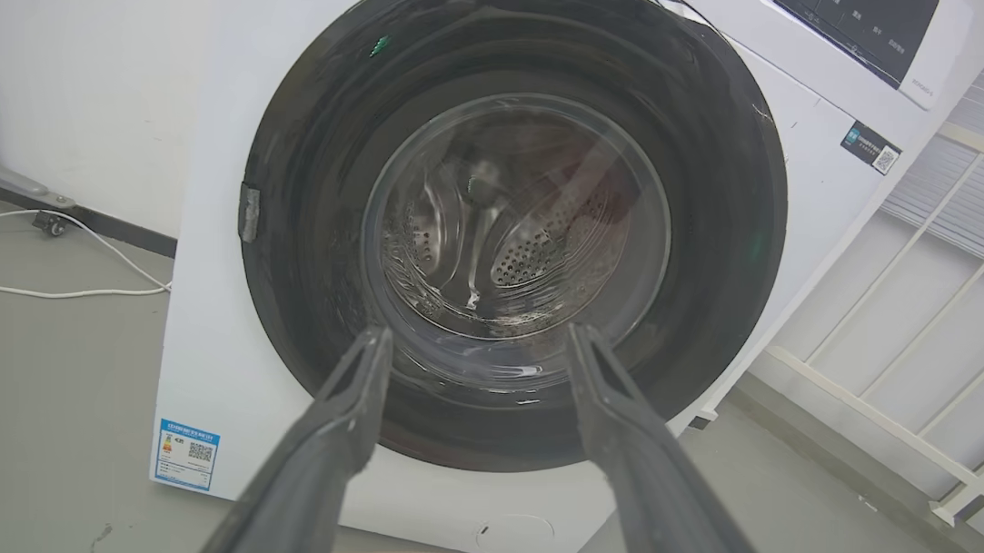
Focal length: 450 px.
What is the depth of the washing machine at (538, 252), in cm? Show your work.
Physical span ~ 63.5 cm
Endpoints: (184, 202), (808, 291)
Span in pixels = sqrt((808 - 184)**2 + (291 - 202)**2) = 630 px
Depth = focal length * physical span / span in pixels = 450 * 63.5 / 630 = 45.4 cm
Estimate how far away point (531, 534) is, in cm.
65.4
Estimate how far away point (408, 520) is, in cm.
62.3
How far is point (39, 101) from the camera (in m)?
0.85
